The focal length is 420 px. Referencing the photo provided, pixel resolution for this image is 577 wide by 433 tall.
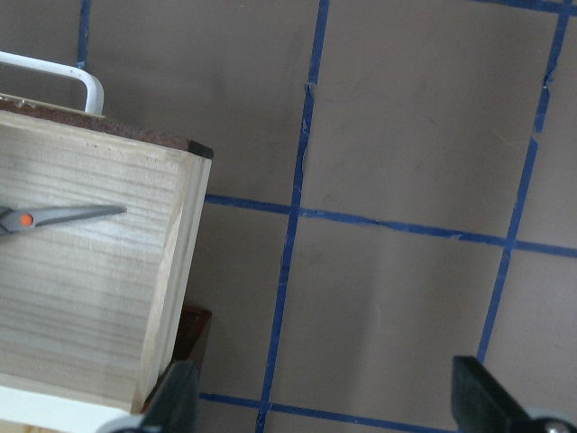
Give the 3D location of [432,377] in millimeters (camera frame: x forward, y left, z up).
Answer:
(488, -162, -192)

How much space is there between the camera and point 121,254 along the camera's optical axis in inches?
14.03

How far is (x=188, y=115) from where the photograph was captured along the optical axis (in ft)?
1.460

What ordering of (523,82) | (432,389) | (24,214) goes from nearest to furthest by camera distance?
(24,214), (523,82), (432,389)

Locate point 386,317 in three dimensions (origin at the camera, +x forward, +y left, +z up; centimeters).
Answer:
(47.7, -10.6, -11.8)

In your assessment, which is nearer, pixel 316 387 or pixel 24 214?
pixel 24 214

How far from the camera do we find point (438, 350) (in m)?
0.481

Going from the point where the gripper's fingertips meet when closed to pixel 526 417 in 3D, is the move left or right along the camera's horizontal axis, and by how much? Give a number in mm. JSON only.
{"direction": "right", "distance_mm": 51}

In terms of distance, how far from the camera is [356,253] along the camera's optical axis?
465 millimetres

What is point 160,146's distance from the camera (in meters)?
0.282

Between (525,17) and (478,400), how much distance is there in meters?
0.422

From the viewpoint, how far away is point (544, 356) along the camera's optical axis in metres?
0.478

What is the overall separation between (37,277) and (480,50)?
1.551 feet

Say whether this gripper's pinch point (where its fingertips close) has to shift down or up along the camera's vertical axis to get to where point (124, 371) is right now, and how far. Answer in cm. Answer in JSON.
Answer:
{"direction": "down", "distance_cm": 8.1}

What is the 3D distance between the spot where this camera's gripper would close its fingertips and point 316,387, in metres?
0.367

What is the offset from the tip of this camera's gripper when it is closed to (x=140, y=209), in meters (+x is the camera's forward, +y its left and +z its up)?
(0.190, 0.140, 0.063)

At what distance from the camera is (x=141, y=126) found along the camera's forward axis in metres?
0.449

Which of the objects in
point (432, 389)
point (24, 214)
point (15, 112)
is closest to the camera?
point (15, 112)

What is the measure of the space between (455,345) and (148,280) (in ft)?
1.140

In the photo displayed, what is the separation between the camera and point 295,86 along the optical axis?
43.5 centimetres

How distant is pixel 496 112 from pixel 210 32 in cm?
30.7

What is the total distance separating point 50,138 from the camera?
346mm

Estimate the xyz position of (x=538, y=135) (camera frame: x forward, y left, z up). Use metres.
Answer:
(0.434, -0.256, 0.081)

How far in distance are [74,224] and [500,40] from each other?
0.441 m

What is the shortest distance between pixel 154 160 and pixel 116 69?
0.159 m

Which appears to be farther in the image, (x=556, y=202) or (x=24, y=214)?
(x=556, y=202)
